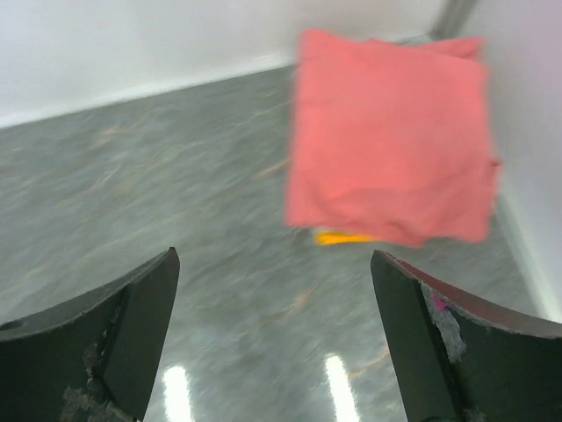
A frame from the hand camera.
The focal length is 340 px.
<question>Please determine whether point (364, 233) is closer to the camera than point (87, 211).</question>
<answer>yes</answer>
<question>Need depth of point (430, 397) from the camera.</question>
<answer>Approximately 94 millimetres.</answer>
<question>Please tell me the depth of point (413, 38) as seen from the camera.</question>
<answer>About 525 millimetres from the camera.</answer>
